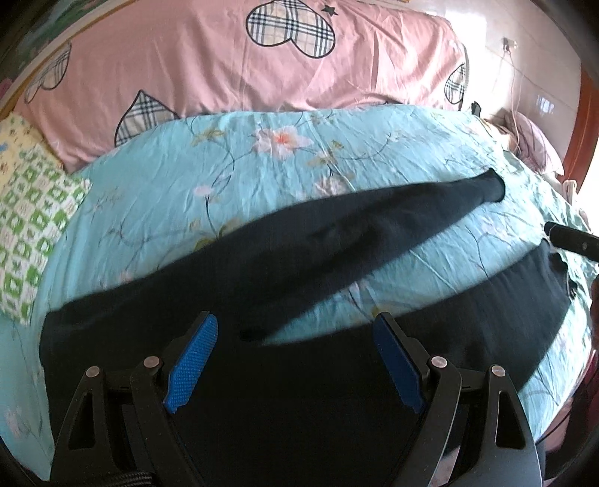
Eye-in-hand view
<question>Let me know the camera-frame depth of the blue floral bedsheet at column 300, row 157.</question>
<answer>35.6 cm</answer>
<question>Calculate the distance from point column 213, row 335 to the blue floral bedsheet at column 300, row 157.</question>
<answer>31.9 cm</answer>
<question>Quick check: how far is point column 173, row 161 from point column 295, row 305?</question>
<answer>35.5 cm</answer>
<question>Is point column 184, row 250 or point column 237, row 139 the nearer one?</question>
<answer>point column 184, row 250</answer>
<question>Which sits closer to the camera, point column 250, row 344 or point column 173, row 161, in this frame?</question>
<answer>point column 250, row 344</answer>
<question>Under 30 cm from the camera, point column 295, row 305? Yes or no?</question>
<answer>yes</answer>
